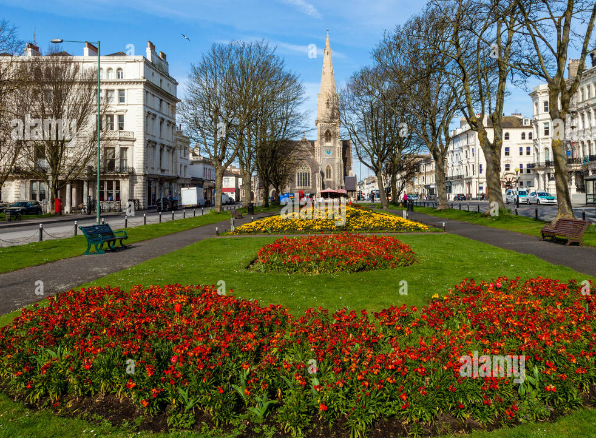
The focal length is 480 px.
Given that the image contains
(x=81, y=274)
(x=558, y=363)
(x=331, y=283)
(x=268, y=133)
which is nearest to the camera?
(x=558, y=363)

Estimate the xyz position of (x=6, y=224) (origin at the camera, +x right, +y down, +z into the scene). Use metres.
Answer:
(-20.60, 0.44, 34.87)

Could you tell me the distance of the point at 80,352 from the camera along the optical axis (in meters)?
5.36

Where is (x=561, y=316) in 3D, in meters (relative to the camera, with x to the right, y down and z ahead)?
(3.34, 1.23, 5.97)

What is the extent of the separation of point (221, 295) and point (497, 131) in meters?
26.4

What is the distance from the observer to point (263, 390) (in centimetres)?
471

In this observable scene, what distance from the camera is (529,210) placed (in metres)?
42.6

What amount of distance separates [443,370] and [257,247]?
14097 millimetres

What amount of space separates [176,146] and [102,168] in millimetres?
25255

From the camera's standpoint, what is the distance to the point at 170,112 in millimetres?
78478

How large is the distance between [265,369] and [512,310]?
3464 millimetres

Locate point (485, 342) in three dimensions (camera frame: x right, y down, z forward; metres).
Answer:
(2.09, 1.37, 5.26)

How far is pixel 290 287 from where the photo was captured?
35.2 feet

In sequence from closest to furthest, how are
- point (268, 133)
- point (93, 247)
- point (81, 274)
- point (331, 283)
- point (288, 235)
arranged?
1. point (331, 283)
2. point (81, 274)
3. point (93, 247)
4. point (288, 235)
5. point (268, 133)

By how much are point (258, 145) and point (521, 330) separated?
49.6 m

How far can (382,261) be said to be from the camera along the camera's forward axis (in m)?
13.2

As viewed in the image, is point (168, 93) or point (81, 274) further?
point (168, 93)

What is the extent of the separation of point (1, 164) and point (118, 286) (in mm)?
52562

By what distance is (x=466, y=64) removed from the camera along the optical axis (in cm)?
3438

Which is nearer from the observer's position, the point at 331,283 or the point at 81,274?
the point at 331,283

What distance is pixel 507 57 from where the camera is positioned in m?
28.8

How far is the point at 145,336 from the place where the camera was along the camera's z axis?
579cm

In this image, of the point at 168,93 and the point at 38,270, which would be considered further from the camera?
the point at 168,93
